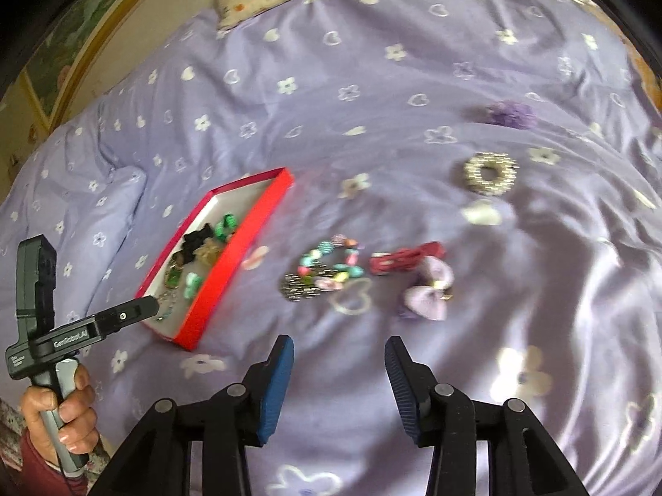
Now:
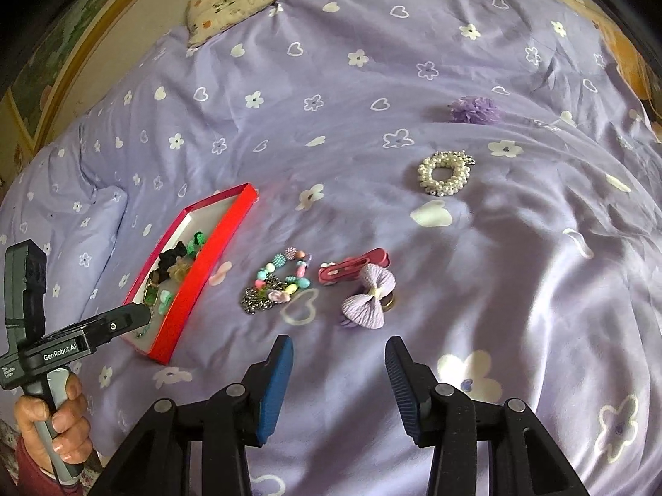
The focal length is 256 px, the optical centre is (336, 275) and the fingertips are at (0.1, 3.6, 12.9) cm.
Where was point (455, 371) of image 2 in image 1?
[513, 363]
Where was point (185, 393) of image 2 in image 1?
[221, 384]
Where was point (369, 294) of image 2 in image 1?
[429, 286]
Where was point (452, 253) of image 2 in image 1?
[503, 252]
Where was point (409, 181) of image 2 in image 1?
[455, 178]
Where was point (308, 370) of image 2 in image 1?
[365, 362]
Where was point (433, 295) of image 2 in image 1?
[489, 291]
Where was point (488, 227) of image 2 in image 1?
[534, 230]
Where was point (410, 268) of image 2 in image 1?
[465, 264]
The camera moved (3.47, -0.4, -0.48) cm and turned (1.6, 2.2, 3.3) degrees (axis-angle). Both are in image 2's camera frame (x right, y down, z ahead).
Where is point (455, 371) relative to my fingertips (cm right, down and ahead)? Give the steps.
In image 1: (513, 363)
Lens distortion: too large to triangulate
Depth by eye ≈ 12.3 cm
Right of the camera ≈ 6.6 cm
Down from the camera ≈ 5.3 cm
From the fingertips = (right, down, depth) − fingertips = (6.6, 5.3, 12.3) − (0.1, 3.6, 12.9) = (6.5, 1.7, -0.6) cm
Between the fingers? no
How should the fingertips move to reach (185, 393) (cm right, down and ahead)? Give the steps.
In image 1: (221, 384)
Lens distortion: too large to triangulate
Depth by eye ≈ 16.6 cm
Right of the camera ≈ -12.3 cm
Down from the camera ≈ 9.6 cm
From the fingertips = (right, down, depth) − fingertips = (-12.3, 9.6, 16.6) − (0.1, 3.6, 12.9) = (-12.4, 6.0, 3.7) cm
Between the fingers? no
